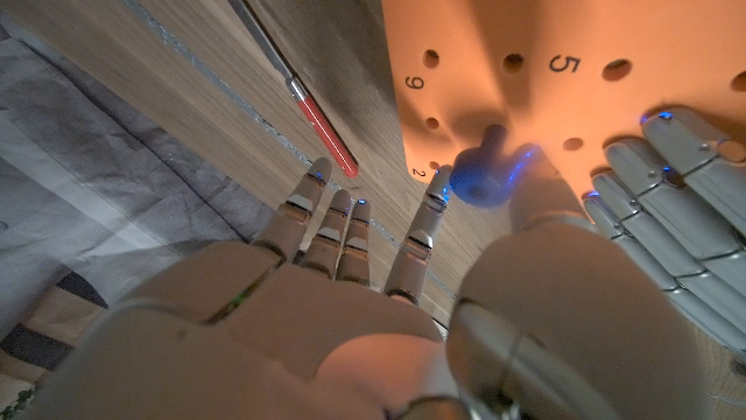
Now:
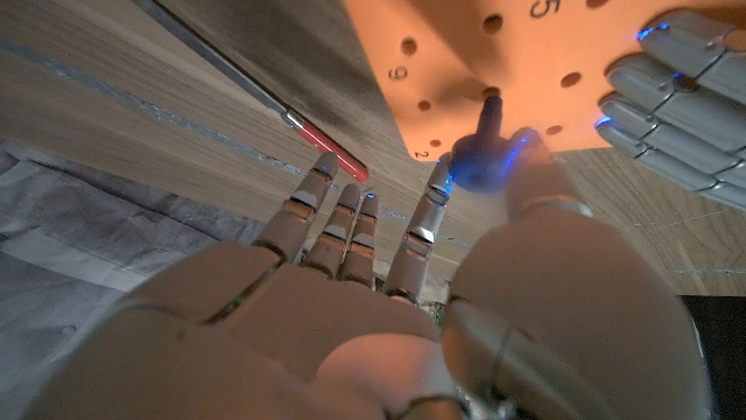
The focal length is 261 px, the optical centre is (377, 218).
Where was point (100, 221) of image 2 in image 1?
[75, 127]
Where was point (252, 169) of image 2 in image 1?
[246, 129]
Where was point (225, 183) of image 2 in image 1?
[216, 134]
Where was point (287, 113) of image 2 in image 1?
[292, 80]
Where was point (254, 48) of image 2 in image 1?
[275, 1]
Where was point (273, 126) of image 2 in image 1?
[275, 90]
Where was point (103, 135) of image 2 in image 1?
[103, 41]
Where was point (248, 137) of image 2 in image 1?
[250, 93]
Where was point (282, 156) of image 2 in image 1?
[278, 125]
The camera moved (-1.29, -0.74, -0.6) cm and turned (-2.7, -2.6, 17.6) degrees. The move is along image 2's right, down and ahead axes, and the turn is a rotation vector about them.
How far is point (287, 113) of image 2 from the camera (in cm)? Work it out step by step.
Match in image 1: (292, 80)
Lens distortion: small, but non-square pixels can throw off triangulation
Estimated depth: about 19.9 cm
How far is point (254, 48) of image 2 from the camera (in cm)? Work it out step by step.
Match in image 1: (275, 1)
Lens distortion: small, but non-square pixels can throw off triangulation
Estimated depth: about 16.0 cm
